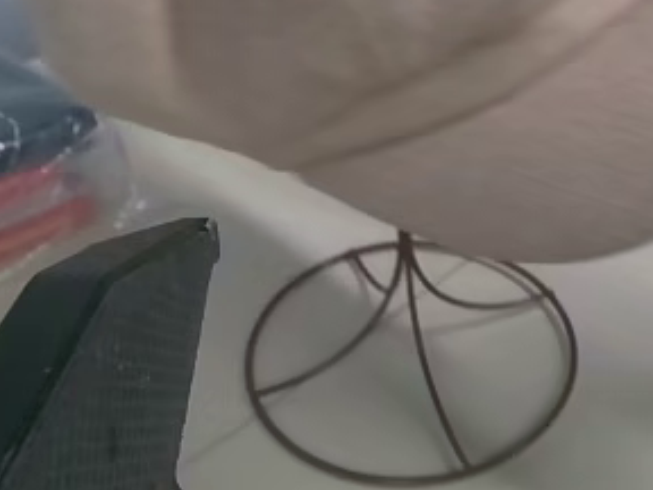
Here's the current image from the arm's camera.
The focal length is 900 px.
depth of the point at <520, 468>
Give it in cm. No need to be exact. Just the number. 38
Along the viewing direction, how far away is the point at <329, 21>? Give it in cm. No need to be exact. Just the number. 21
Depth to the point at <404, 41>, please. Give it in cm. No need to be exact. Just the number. 21
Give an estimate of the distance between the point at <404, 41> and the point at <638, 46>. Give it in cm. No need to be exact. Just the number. 7
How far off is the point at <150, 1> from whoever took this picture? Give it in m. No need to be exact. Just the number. 0.24
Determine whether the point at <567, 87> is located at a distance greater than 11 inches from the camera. no
